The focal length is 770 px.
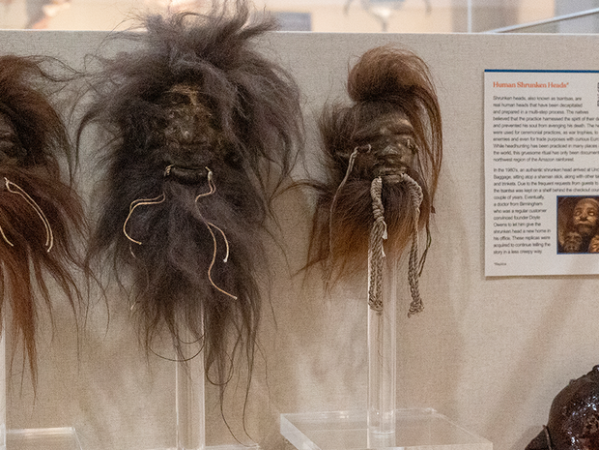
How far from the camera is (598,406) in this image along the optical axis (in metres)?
1.24

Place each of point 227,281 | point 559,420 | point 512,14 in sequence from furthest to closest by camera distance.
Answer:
point 512,14
point 559,420
point 227,281

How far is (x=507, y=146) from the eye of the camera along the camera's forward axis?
1346 millimetres

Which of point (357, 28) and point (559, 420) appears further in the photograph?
point (357, 28)

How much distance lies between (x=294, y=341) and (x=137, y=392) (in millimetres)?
271

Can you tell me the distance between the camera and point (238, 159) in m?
1.10

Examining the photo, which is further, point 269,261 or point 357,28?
point 357,28

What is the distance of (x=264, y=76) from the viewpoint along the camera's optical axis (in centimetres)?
111

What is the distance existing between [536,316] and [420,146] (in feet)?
1.28

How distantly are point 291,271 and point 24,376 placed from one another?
1.51 feet

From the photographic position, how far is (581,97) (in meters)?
1.37

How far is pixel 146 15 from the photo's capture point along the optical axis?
44.6 inches

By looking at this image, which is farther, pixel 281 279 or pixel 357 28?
pixel 357 28

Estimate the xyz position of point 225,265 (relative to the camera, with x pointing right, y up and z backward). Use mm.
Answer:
(-103, -56, -1067)

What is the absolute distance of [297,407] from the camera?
1300mm

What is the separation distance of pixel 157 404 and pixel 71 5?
1534mm

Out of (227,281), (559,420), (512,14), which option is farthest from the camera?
(512,14)

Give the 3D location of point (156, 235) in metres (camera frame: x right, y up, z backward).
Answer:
(-0.19, -0.01, -1.04)

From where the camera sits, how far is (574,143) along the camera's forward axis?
4.49ft

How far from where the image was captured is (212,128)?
1.06 meters

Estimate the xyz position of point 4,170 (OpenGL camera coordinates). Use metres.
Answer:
(-0.40, 0.07, -1.02)

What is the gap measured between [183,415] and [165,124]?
43cm

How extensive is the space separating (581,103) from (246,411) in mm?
780
